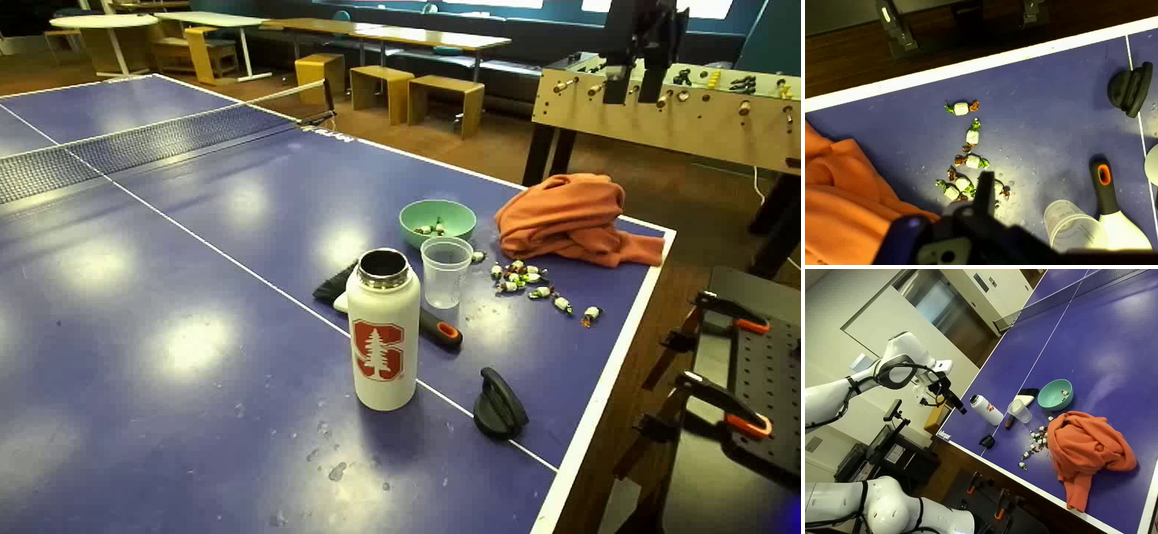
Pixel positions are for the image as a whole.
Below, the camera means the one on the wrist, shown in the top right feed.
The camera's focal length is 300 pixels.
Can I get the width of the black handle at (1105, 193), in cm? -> For the black handle at (1105, 193), the width is 3.7 cm.
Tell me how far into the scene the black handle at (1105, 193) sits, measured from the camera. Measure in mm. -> The black handle at (1105, 193) appears at a camera distance of 560 mm.
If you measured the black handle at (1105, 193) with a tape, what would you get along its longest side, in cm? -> Physically, the black handle at (1105, 193) is about 11.1 cm in length.
